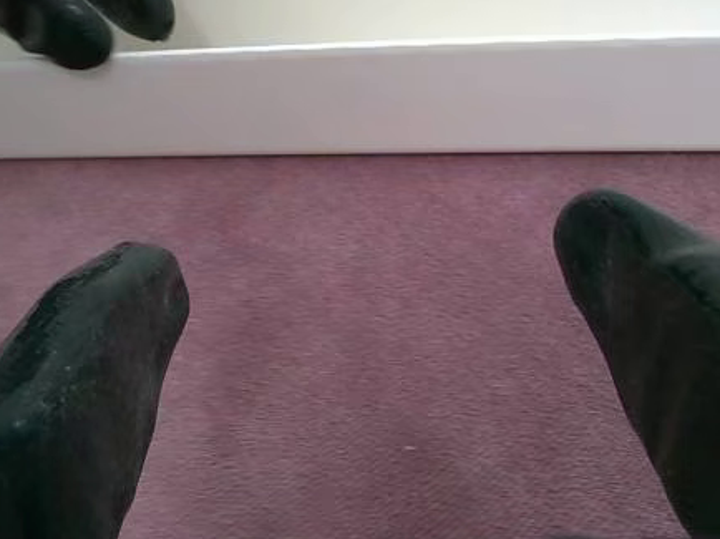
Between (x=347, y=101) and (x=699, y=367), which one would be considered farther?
(x=347, y=101)

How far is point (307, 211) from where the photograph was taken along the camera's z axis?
0.205 meters

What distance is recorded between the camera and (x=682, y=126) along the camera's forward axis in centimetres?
19.4

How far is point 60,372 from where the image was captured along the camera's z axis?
0.214 feet

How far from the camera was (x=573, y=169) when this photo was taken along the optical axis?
21.2cm

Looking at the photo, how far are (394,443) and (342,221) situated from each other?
0.239 ft

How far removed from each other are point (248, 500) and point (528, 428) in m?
0.064

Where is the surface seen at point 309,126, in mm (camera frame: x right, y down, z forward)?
(-16, -45, 208)

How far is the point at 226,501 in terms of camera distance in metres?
0.145

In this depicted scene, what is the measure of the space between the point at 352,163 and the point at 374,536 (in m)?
0.121

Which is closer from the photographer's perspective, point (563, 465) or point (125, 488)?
point (125, 488)

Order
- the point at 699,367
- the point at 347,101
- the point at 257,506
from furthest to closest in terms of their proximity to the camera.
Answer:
the point at 347,101
the point at 257,506
the point at 699,367

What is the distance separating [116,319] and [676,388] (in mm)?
63

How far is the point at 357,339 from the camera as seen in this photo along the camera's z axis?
173 millimetres

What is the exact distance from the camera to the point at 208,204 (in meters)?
0.207

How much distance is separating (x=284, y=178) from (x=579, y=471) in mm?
121

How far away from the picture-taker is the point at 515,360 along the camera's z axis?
0.169m

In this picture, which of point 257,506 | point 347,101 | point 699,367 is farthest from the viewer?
point 347,101

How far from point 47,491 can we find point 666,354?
0.217 feet

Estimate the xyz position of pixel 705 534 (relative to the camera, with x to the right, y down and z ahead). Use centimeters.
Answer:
(3.6, 2.8, 7.5)

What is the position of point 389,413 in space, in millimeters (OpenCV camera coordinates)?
(7, 33, 159)

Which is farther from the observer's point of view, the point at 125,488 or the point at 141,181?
the point at 141,181

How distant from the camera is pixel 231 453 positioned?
5.98 inches
